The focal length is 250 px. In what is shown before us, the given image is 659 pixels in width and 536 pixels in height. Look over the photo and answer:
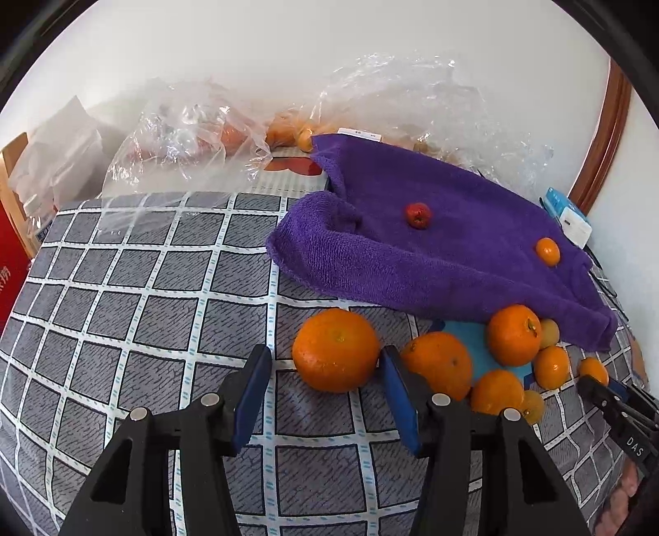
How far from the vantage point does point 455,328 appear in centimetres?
14.7

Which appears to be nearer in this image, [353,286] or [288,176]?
[353,286]

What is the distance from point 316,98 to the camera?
276 millimetres

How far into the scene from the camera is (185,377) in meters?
0.104

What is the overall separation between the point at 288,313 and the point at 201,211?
0.115m

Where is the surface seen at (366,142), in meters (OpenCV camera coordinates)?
(0.048, -0.166, 0.257)

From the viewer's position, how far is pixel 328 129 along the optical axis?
0.937ft

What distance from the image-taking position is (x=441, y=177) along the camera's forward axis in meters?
0.266

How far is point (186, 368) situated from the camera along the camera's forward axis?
0.351 feet

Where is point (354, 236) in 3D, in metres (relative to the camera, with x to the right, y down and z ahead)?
(0.015, -0.026, 0.130)

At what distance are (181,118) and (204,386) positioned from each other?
0.876 feet

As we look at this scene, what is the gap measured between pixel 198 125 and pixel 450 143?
33.6cm

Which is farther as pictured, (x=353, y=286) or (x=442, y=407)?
(x=353, y=286)

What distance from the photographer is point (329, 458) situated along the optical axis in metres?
0.092

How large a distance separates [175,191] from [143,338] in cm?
13.6

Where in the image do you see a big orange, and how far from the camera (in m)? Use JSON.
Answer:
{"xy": [335, 349], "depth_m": 0.101}

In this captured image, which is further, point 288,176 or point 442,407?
point 288,176

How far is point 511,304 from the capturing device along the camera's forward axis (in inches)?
5.28
